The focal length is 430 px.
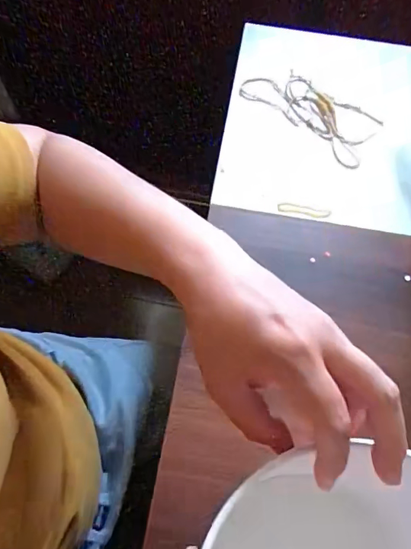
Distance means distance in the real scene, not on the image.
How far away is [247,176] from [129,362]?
0.984 ft

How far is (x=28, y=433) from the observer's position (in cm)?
38.8

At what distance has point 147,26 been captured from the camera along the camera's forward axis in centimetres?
35.8

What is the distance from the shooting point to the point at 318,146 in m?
0.471

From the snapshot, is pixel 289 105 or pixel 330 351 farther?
pixel 289 105

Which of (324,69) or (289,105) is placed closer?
(289,105)

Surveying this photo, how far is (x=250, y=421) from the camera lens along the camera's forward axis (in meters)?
0.237

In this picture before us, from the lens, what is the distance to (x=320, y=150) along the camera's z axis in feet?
1.535

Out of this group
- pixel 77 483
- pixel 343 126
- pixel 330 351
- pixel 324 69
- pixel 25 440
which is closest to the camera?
pixel 330 351

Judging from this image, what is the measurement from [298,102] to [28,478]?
0.472 meters

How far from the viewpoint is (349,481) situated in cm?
23.3

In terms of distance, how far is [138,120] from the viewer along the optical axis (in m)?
0.488

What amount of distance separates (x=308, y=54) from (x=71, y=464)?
0.594m

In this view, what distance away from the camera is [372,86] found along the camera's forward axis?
2.130 ft

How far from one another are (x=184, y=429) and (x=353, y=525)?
0.151 metres

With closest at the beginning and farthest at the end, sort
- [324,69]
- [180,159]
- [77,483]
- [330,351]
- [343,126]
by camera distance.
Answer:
[330,351], [77,483], [343,126], [180,159], [324,69]

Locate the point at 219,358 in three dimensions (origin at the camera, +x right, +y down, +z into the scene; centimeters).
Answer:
(0.8, 4.6, 23.5)

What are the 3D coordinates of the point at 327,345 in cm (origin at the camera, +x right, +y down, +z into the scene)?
(5.8, 3.4, 20.8)

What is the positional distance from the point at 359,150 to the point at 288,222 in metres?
0.124

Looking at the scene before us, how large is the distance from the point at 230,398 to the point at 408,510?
10.6cm

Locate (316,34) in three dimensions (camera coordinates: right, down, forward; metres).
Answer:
(0.146, -0.314, 0.568)

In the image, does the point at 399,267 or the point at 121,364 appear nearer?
the point at 399,267

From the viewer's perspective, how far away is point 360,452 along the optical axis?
0.226m
